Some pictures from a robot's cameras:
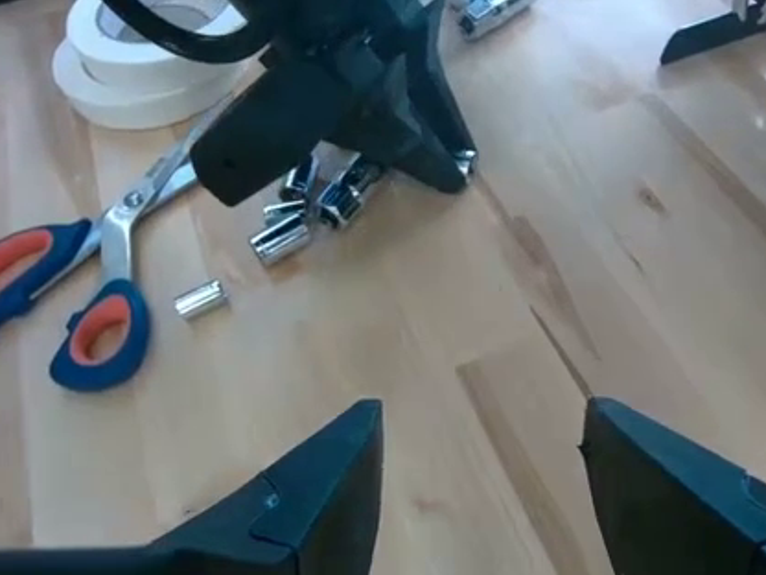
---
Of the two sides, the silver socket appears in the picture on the left.
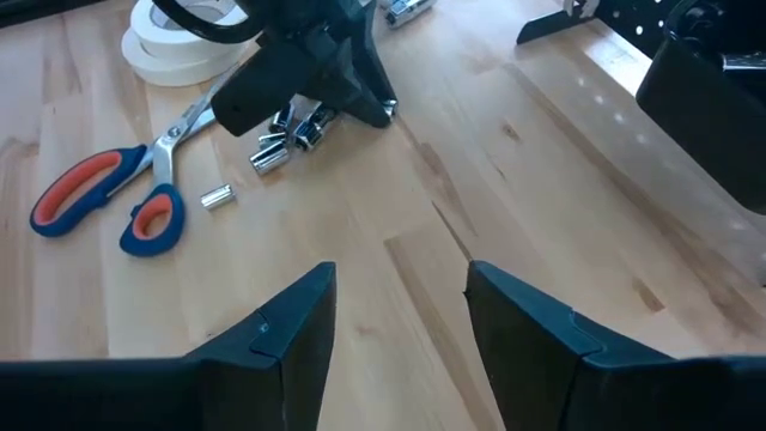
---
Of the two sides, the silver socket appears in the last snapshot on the left.
